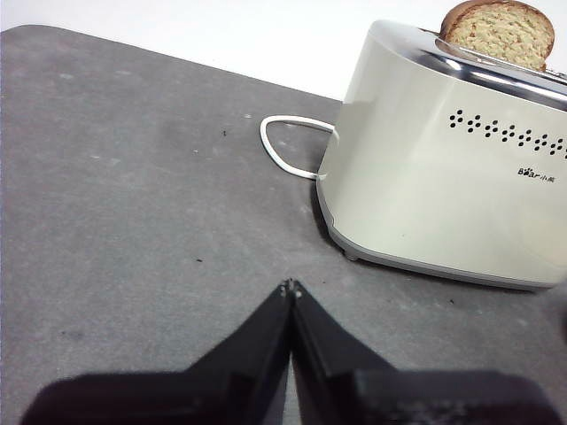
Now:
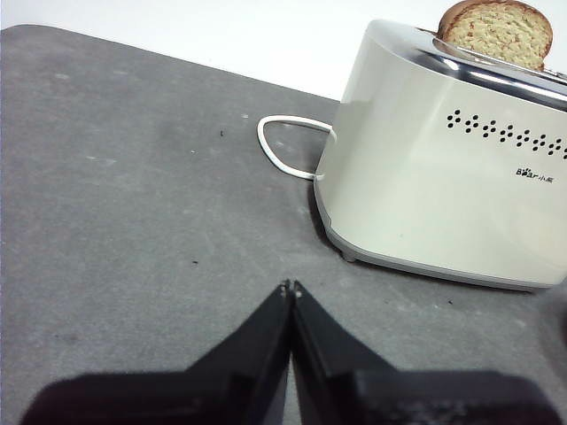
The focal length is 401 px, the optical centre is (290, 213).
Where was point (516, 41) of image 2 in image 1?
[519, 41]
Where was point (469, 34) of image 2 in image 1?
[472, 35]
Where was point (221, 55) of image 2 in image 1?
[224, 55]
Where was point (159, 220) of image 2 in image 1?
[164, 218]
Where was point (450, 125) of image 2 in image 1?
[452, 125]
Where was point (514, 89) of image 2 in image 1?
[516, 90]
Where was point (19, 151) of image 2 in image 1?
[25, 151]
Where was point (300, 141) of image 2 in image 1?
[303, 141]
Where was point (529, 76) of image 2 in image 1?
[531, 76]
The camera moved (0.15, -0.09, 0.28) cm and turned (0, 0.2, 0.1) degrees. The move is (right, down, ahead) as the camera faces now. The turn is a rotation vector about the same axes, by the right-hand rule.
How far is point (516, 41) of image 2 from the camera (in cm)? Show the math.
Same point in image 1: (519, 41)
Lens distortion: small
Without the rotation = (519, 41) rotated by (0, -0.2, -0.1) degrees = (517, 41)
Parallax in x = 517 - 516 = 1 px, too small to triangulate
Estimated depth ≈ 34.4 cm
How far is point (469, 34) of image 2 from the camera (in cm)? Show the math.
Same point in image 1: (472, 35)
Lens distortion: small
Without the rotation = (472, 35) rotated by (0, -0.2, -0.1) degrees = (470, 35)
Parallax in x = 470 - 469 = 1 px, too small to triangulate
Estimated depth ≈ 33.9 cm
